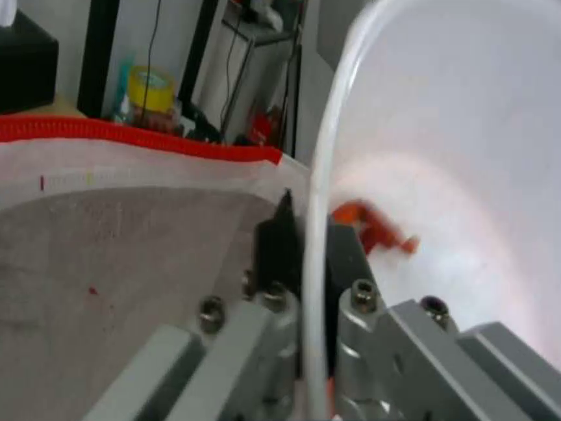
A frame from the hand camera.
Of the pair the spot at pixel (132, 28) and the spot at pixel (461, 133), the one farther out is the spot at pixel (132, 28).
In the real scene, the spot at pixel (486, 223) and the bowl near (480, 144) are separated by 0.04 m, point to point.
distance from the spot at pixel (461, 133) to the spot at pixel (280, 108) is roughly 2.40 m
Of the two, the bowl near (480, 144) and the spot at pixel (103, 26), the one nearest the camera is the bowl near (480, 144).
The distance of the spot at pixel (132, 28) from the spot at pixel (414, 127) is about 0.90 m.
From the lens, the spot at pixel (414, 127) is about 0.19 m away.
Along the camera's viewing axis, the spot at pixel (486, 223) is 0.21 m out.
